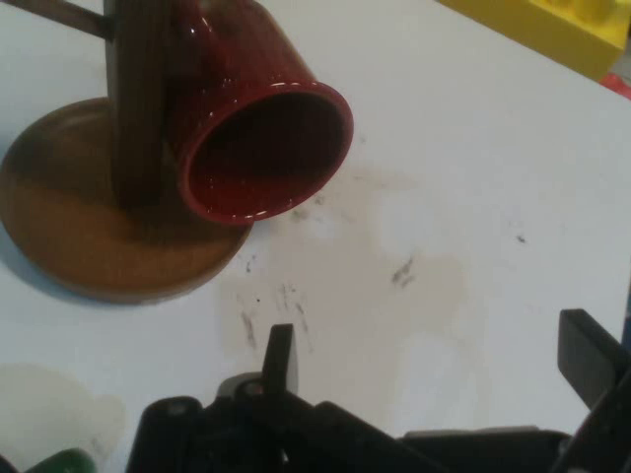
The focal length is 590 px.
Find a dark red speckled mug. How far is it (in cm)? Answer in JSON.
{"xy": [259, 133], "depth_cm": 38.0}
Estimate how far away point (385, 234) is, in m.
0.421
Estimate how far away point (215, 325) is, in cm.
35.0
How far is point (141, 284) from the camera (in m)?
0.339
